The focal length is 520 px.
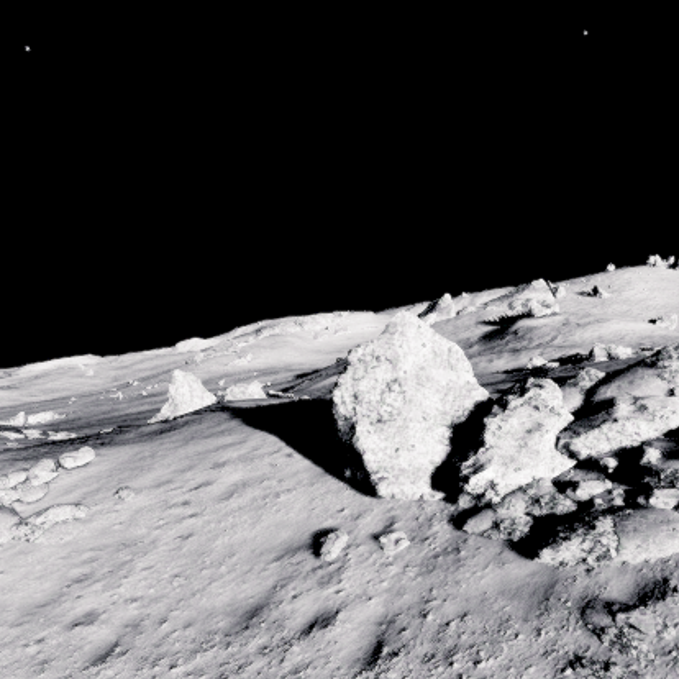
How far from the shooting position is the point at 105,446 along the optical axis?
646 inches

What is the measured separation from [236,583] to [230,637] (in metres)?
1.22

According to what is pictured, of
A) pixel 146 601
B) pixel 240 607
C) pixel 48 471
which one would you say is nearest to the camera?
pixel 240 607

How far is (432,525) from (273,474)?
4.52 meters

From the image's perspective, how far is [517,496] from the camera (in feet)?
27.1

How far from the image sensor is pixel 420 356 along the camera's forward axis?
1108 cm

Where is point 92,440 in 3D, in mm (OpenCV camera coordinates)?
(-8320, 3517, 17341)

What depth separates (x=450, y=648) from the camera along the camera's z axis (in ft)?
19.0

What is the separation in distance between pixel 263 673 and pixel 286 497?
14.5 ft

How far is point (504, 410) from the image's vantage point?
958 cm

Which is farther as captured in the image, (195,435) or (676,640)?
(195,435)

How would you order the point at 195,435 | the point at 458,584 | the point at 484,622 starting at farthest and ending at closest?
the point at 195,435 → the point at 458,584 → the point at 484,622

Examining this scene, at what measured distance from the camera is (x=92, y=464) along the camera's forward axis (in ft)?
49.0

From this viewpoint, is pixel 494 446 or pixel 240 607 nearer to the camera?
pixel 240 607

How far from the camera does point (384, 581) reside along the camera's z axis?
7.37m

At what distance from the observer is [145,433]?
1767cm

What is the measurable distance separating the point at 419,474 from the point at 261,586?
11.2 ft

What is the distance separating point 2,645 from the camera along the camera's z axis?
7.79 meters

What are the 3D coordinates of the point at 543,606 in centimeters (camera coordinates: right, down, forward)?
(249, 328, 600)

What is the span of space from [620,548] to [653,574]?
0.50m

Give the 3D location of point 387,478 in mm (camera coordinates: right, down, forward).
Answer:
(901, 2655, 9545)

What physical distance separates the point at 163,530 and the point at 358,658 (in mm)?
5730

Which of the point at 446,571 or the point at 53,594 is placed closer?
the point at 446,571
